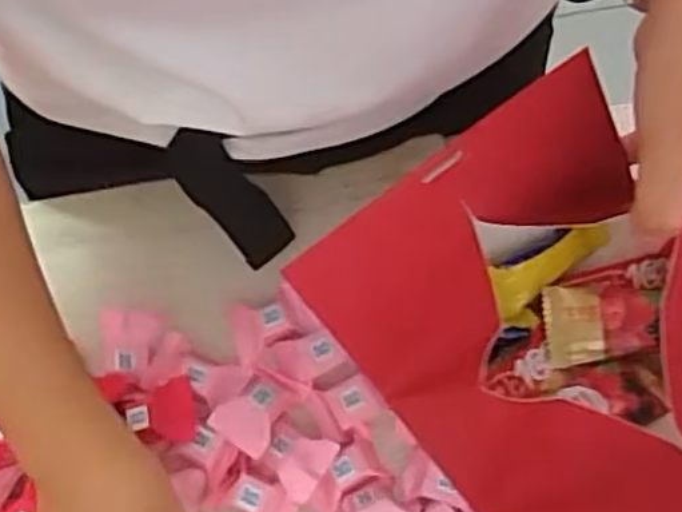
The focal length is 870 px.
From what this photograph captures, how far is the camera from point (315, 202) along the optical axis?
0.517m

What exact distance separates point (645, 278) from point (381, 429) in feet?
0.605

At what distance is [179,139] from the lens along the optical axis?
42.0cm

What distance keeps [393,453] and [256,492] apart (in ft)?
0.254

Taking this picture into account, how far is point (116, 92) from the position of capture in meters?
0.375

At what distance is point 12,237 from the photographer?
1.231ft

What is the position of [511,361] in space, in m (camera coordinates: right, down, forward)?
(0.077, 0.046, 0.379)

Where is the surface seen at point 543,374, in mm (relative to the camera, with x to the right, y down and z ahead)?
(89, 52, 373)

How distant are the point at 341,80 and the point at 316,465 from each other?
8.45 inches

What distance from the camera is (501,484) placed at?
0.343 m

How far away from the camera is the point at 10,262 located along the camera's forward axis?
0.373m

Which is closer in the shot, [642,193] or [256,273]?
[642,193]

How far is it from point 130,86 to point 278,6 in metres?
0.085

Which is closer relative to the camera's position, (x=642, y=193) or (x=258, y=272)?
(x=642, y=193)

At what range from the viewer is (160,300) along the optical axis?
0.525 m

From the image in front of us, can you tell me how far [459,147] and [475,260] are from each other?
0.048 m

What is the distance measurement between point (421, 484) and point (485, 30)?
24.9 cm

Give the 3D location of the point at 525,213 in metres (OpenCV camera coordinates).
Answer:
(0.082, -0.019, 0.373)

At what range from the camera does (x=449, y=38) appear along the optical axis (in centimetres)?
36.8

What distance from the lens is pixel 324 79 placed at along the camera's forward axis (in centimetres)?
36.1
